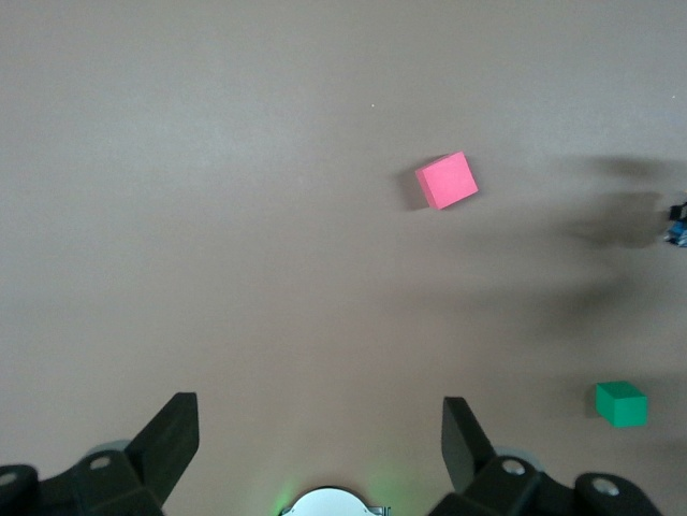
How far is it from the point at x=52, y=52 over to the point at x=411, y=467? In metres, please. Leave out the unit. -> 0.847
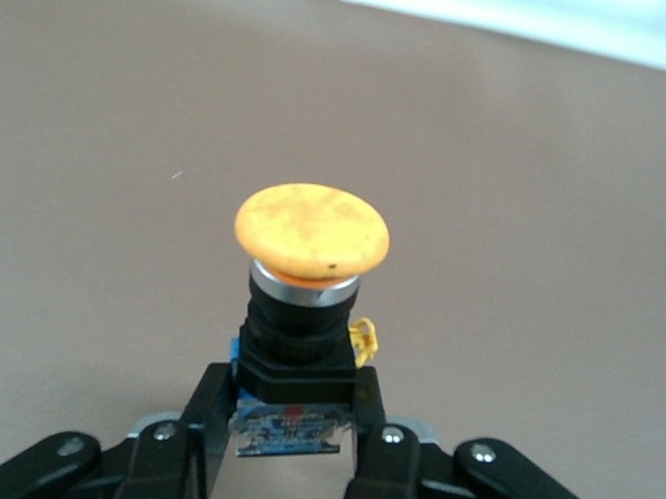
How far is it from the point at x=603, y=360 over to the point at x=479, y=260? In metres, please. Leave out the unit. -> 0.080
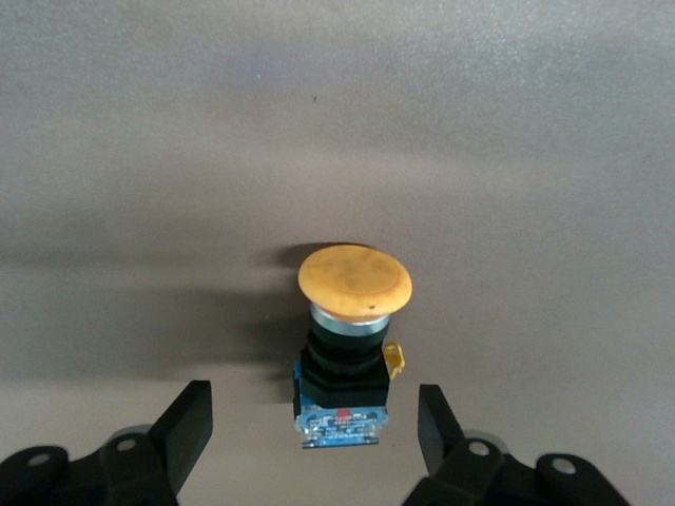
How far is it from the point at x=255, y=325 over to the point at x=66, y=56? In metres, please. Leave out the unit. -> 0.106
